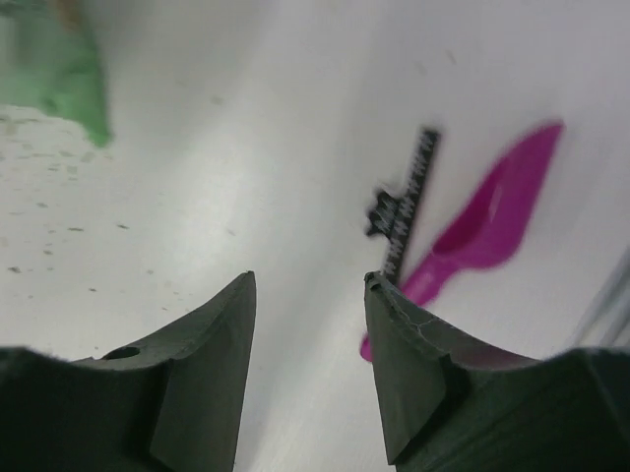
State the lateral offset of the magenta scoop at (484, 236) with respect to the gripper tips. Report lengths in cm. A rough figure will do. Lining my fingers up with the magenta scoop at (484, 236) takes a sideways move of 11 centimetres right.
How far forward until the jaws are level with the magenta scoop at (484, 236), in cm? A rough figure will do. For the fingertips to be even with the magenta scoop at (484, 236), the arm must advance 8 centimetres.
